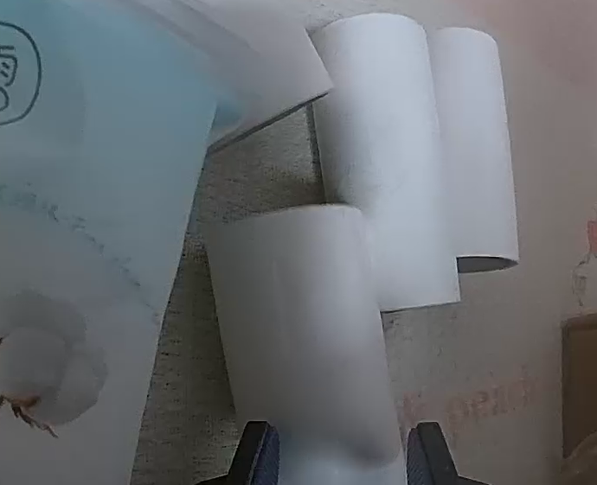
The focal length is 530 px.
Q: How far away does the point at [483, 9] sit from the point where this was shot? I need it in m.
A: Approx. 0.299 metres
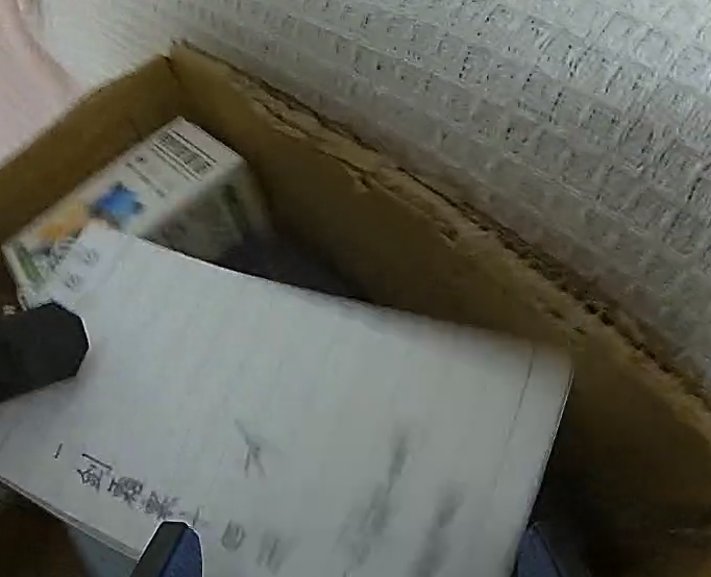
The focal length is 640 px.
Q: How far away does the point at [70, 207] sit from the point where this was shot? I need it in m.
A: Approx. 0.205 metres
